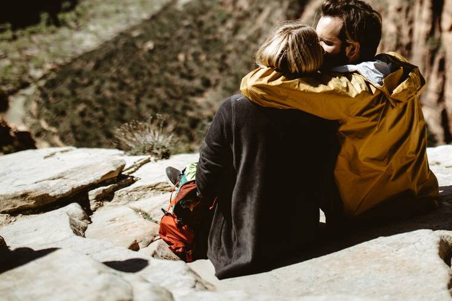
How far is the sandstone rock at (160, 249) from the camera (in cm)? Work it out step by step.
Endpoints: (148, 245), (180, 259)
True span ≈ 24.8 cm
Apparent span = sqrt((180 - 148)^2 + (259 - 245)^2) = 35 px
Focal length ≈ 450 px
Distance from the camera = focal length * true span / apparent span = 450 * 24.8 / 35 = 318.9 cm
